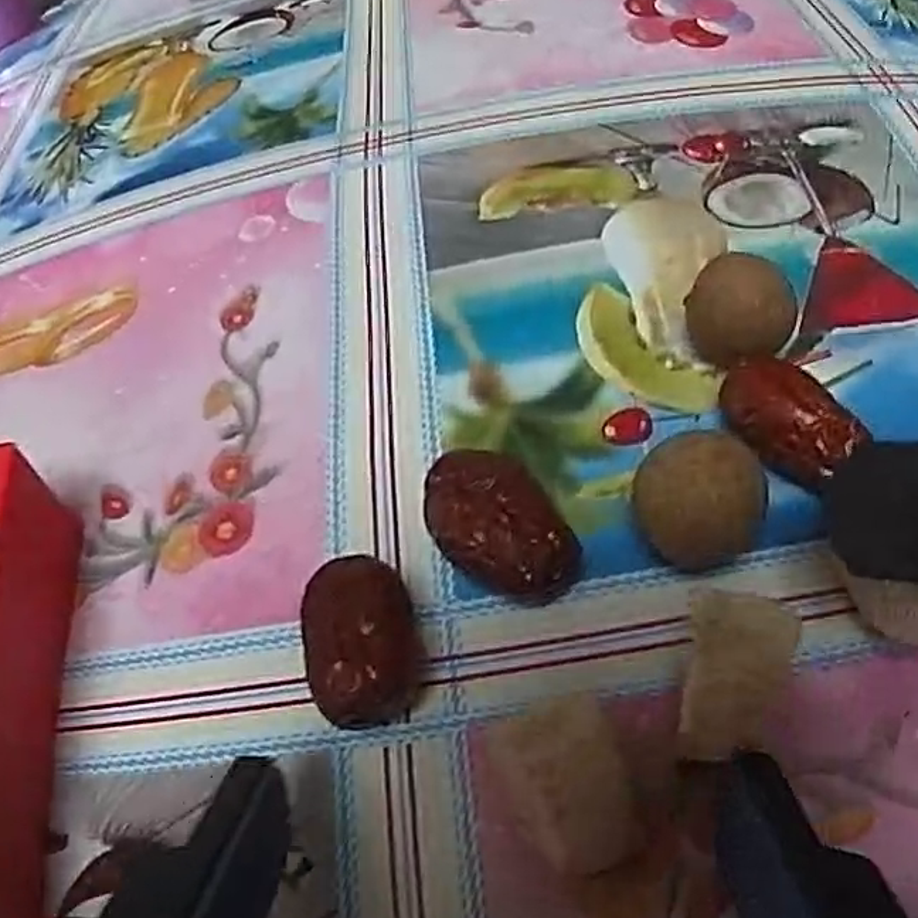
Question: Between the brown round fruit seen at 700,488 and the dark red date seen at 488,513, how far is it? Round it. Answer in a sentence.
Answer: I get 3 centimeters.

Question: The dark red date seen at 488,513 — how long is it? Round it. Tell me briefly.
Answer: close to 3 centimeters

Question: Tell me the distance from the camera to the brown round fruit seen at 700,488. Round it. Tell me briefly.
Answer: About 13 centimeters.

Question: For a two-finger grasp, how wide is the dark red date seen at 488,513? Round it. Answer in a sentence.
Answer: I'd estimate 2 centimeters.

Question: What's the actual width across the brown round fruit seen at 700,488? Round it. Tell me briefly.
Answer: The brown round fruit seen at 700,488: about 2 centimeters.

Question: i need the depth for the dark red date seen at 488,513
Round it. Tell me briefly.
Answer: Estimated at 14 centimeters.

